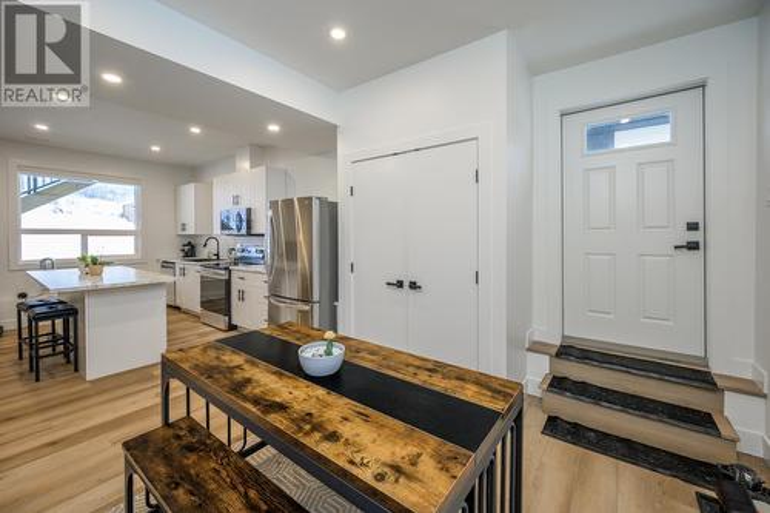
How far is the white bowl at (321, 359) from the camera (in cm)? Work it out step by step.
Opposite edges: (297, 358), (344, 358)
Real size ≈ 19.0 cm
Size in pixels = 344 - 297 = 47 px
Focal length ≈ 330 px
Depth = focal length × real size / size in pixels = 330 × 19.0 / 47 = 133.4 cm
